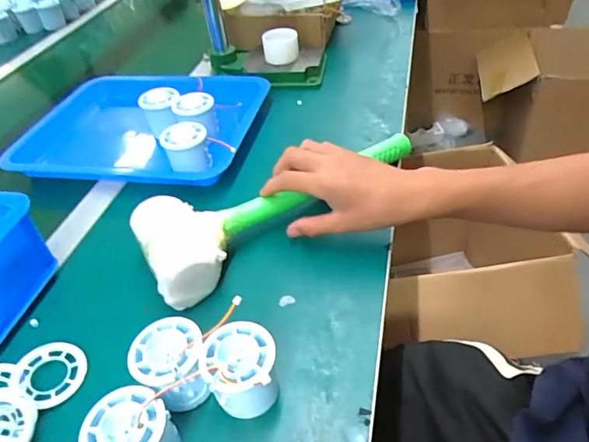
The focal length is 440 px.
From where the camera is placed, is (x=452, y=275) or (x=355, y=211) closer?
(x=355, y=211)

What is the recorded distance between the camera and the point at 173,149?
20.96 inches

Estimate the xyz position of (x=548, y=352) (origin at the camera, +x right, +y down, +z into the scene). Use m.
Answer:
(0.461, 0.238, 0.797)

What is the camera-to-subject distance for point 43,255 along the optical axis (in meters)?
0.456

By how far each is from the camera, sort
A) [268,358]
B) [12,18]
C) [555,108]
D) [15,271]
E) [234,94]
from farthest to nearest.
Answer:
[555,108] → [12,18] → [234,94] → [15,271] → [268,358]

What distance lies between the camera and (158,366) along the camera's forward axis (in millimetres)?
325

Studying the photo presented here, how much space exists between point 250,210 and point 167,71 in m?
1.381

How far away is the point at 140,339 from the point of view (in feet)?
1.116

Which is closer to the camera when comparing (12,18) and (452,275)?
(452,275)

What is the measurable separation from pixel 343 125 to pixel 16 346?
1.593 feet

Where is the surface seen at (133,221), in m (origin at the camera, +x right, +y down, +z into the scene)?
(-0.162, 0.000, 0.440)

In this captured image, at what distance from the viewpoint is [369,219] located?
415mm

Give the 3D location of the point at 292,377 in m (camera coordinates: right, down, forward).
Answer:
(-0.001, 0.129, 0.360)

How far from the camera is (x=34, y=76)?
138.8cm

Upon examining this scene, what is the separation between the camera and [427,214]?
411 mm

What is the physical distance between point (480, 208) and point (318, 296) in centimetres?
17.3

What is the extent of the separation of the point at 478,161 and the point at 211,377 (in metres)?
0.952

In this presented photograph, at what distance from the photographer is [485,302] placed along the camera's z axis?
78.7 centimetres

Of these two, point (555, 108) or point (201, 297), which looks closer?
point (201, 297)

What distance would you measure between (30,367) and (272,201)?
267 millimetres

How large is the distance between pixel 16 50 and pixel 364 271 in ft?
3.473

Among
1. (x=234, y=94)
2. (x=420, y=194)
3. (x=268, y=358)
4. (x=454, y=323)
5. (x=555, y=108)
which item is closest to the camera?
(x=268, y=358)

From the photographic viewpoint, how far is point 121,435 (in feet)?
0.982
